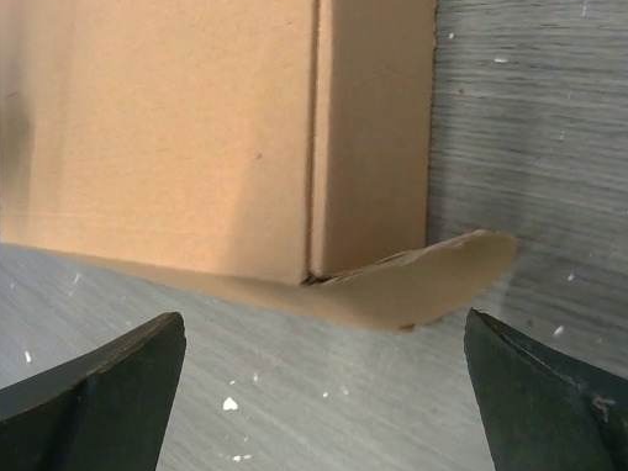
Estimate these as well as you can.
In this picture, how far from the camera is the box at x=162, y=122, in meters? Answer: Approximately 0.175m.
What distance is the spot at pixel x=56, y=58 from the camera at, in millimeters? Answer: Maybe 231mm.
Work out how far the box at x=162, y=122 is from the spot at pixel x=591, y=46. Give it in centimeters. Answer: Close to 14.1cm.
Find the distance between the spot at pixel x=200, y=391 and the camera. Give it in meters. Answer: Roughly 0.270m.
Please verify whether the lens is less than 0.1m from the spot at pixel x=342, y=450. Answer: No.
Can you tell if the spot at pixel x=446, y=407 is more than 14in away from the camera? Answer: No.
